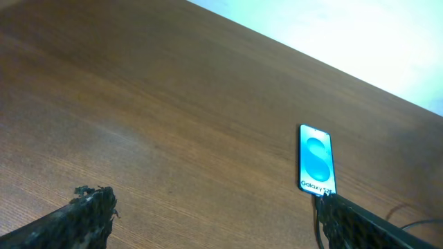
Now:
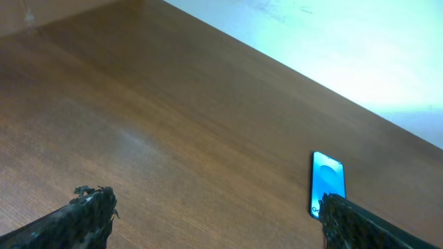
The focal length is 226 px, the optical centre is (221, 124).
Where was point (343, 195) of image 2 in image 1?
[332, 167]
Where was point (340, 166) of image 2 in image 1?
[327, 136]
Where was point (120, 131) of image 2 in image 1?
[94, 124]
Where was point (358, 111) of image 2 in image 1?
[343, 78]
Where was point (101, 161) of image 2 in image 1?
[77, 159]
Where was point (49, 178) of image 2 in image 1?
[21, 184]
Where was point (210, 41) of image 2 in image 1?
[185, 16]
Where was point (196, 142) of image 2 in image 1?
[178, 128]
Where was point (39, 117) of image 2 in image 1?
[0, 119]
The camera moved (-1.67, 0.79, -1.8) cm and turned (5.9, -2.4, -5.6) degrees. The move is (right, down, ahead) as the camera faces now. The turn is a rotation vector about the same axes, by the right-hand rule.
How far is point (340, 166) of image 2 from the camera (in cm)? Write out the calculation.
In image 1: (327, 136)
Lens distortion: small
Corrected for the turn = (327, 136) rotated by (-5.9, 2.4, 5.6) degrees = (337, 171)
Shift in y = 171 - 166 = 5 px, too small to triangulate
Estimated depth ≈ 50.3 cm
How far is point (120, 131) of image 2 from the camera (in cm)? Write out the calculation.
In image 1: (94, 124)
Lens distortion: small
Corrected for the turn = (94, 124) rotated by (-5.9, 2.4, 5.6) degrees = (105, 135)
Shift in x = 105 - 120 = -15 px
Pixels from centre = 105 - 221 = -116 px
Depth = (focal length * move right - pixels from centre * move ahead) / shift = (226 * (-1.67) - (-116) * (-1.8)) / (-15) = (-377.42 - 208.8) / (-15) = -586.22 / (-15) = 39.1 cm
